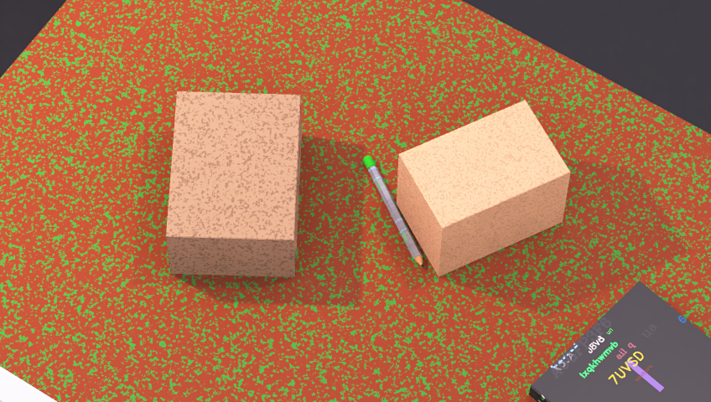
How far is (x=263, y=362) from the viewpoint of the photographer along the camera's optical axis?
2272 mm

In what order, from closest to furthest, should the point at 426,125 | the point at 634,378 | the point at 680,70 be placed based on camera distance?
the point at 634,378, the point at 426,125, the point at 680,70

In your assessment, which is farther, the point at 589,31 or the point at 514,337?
the point at 589,31

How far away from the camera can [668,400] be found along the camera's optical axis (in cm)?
223.5

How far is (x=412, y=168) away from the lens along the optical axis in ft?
7.423

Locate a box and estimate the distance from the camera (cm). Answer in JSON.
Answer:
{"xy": [235, 184], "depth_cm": 227.8}

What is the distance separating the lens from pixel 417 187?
2.254 meters

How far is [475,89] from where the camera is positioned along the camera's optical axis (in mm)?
2419

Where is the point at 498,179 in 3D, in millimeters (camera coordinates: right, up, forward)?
(131, 20, 2258)

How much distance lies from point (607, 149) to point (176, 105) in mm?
419

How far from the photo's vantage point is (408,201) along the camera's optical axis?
2.306m

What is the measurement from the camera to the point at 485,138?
227.9cm

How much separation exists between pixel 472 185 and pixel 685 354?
0.817 ft

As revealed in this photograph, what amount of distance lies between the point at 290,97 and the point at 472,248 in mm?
223

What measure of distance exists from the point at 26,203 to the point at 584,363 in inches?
21.72

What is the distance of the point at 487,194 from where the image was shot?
88.57 inches

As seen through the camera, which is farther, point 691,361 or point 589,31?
point 589,31

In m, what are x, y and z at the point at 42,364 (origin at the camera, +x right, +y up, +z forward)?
(-0.288, -0.151, 2.270)
